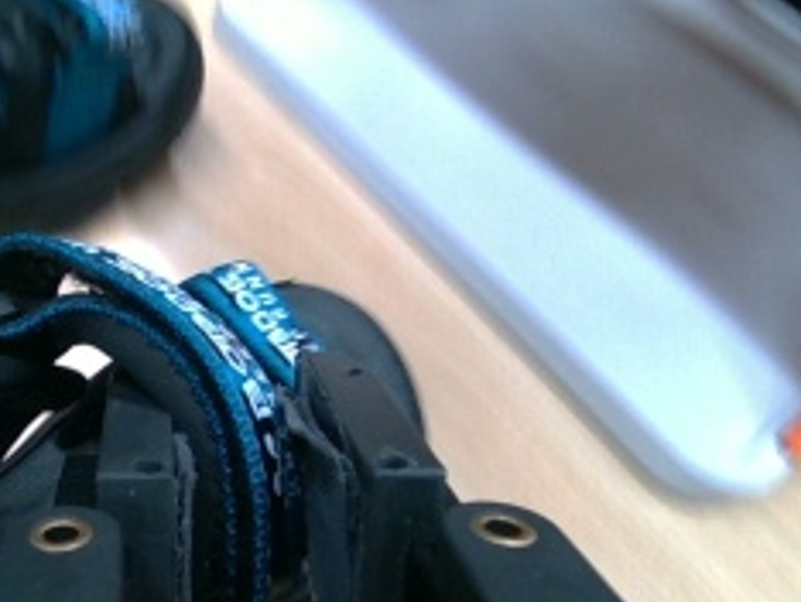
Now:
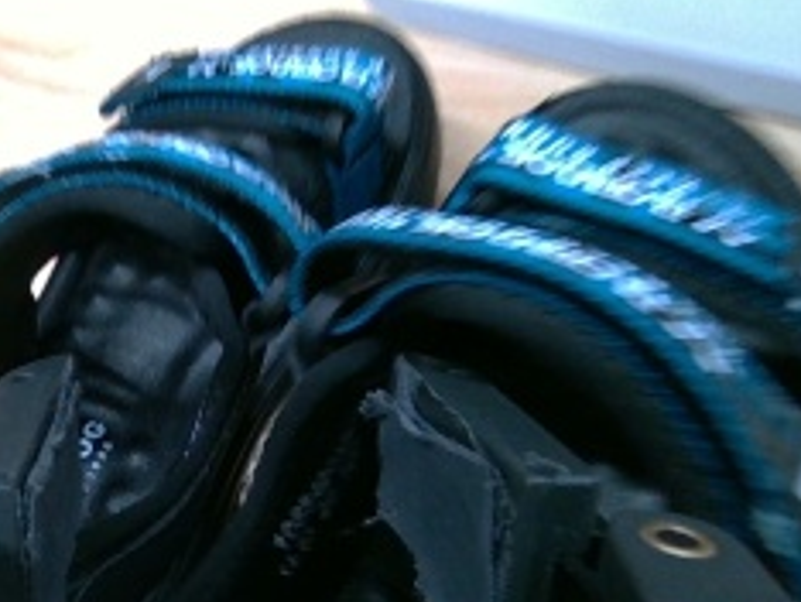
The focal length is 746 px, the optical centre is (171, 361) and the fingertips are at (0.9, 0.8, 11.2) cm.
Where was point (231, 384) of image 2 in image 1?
out of view
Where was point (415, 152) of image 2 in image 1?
[156, 123]
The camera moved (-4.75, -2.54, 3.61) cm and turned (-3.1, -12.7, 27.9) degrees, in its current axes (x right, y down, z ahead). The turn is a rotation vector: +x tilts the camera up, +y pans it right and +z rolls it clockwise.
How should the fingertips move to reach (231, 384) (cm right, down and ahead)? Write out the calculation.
Match in image 1: out of view, so can't triangulate
Depth by eye ≈ 12.4 cm
Right of the camera = (x - centre x) * depth / focal length = (231 - 171) * 12.4 / 746 = 1.0 cm
Down from the camera = (y - centre y) * depth / focal length = (384 - 361) * 12.4 / 746 = 0.4 cm
Offset = (right, down, depth) - fingertips = (1.0, 0.4, 12.4) - (0.9, 0.8, 11.2) = (0.1, -0.4, 1.2) cm
Would closing now pinch that exact spot? maybe
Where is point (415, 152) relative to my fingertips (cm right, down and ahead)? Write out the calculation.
Match in image 1: (156, 123)
Lens distortion: small
Without the rotation = (156, 123) rotated by (3.1, 12.7, -27.9) degrees = (195, 74)
Disparity in x = 195 - 415 = -220 px
Pixels from centre = 195 - 171 = 24 px
Depth = (focal length * move right - pixels from centre * move ahead) / disparity = (746 * (-4.75) - 24 * 3.61) / (-220) = (-3543.5 - 86.64) / (-220) = -3630.14 / (-220) = 16.5 cm
Right of the camera = (x - centre x) * depth / focal length = (415 - 171) * 16.5 / 746 = 5.4 cm
Down from the camera = (y - centre y) * depth / focal length = (152 - 361) * 16.5 / 746 = -4.6 cm
Offset = (right, down, depth) - fingertips = (5.4, -4.6, 16.5) - (0.9, 0.8, 11.2) = (4.5, -5.4, 5.3) cm
Would closing now pinch that exact spot? no
